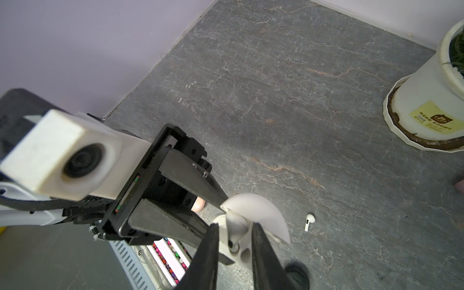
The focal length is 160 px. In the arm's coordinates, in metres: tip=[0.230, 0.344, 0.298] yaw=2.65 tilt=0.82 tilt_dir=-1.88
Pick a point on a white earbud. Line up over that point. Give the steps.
White earbud: pixel (235, 221)
Where the gripper would land: (235, 232)
Offset right in the image ≈ 0.002 m
Offset up in the image ≈ 0.005 m
Image right, in the arm's axes = (cos(yaw), sin(yaw)) = (cos(2.65), sin(2.65)) = (-0.882, 0.472)
Image up, in the arm's axes = (-sin(yaw), cos(yaw)) = (-0.472, -0.882)
Move = offset right × image right + offset up × image up = 0.002 × (-0.882, 0.472) + 0.005 × (-0.472, -0.882) = (-0.004, -0.003) m
Goal = tip + move = (0.230, 0.344) + (-0.004, -0.003) = (0.226, 0.341) m
Distance to move = √((-0.004)² + (-0.003)²) = 0.005 m
Already lined up (within 0.02 m)? 0.005 < 0.02, so yes
